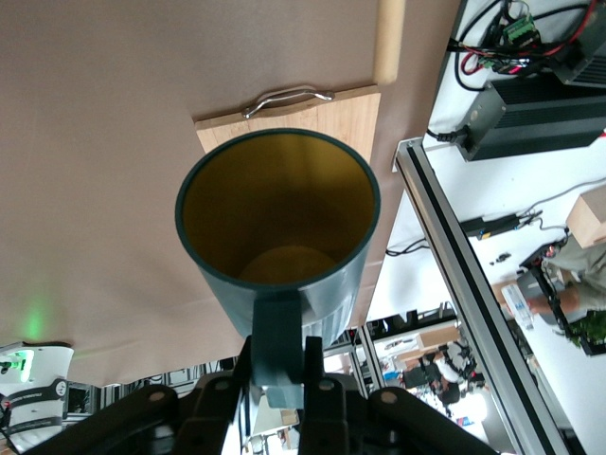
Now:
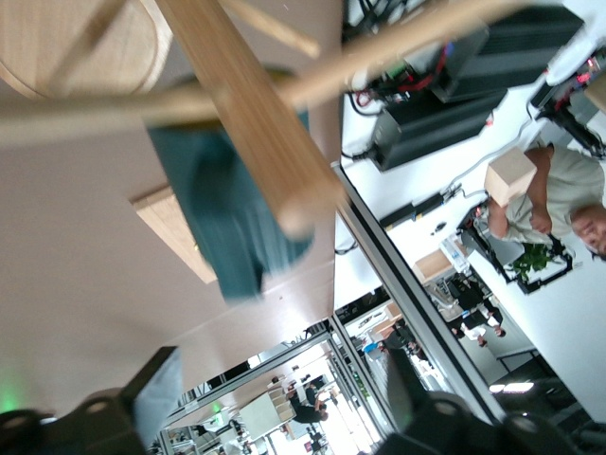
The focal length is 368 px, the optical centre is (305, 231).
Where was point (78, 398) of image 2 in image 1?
[96, 336]
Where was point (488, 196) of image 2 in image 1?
[567, 235]
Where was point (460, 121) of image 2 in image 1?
[575, 119]
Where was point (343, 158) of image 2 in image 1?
[427, 136]
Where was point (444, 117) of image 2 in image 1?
[560, 106]
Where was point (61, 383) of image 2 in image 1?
[84, 314]
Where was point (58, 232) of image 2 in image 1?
[113, 134]
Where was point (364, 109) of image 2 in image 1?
[466, 79]
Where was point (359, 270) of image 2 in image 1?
[403, 282]
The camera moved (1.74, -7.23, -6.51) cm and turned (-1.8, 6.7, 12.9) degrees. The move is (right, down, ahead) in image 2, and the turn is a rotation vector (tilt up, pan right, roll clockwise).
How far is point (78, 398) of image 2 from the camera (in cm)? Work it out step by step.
Match in image 1: (96, 336)
Lens distortion: small
Without the rotation = (96, 336) rotated by (1.8, -6.7, -12.9) degrees = (68, 382)
Disparity in y = 382 - 398 = -16 px
Pixels from centre = 382 - 231 = 151 px
Depth = (focal length * move down - pixels from centre * move ahead) / disparity = (368 * (-7.23) - 151 * (-6.51)) / (-16) = (-2660.64 - (-983.01)) / (-16) = -1677.63 / (-16) = 104.9 cm
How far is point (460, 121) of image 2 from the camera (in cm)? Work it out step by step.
Match in image 1: (575, 119)
Lens distortion: small
Without the rotation = (575, 119) rotated by (1.8, -6.7, -12.9) degrees = (487, 65)
Disparity in y = 65 - 121 = -56 px
Pixels from centre = 65 - 231 = -166 px
Depth = (focal length * move down - pixels from centre * move ahead) / disparity = (368 * (-7.23) - (-166) * (-6.51)) / (-56) = (-2660.64 - 1080.66) / (-56) = -3741.3 / (-56) = 66.8 cm
